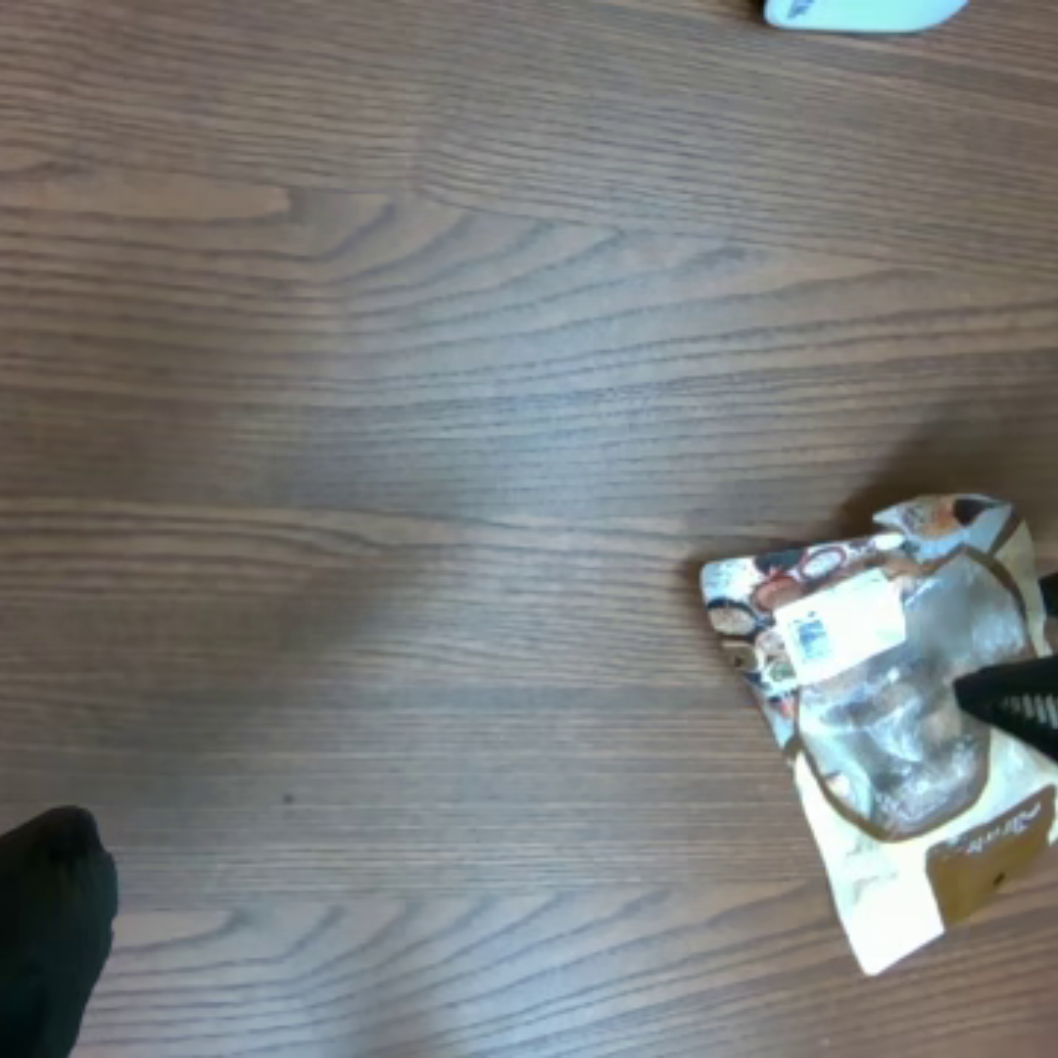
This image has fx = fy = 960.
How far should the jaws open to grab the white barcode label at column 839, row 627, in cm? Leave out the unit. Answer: 3.5
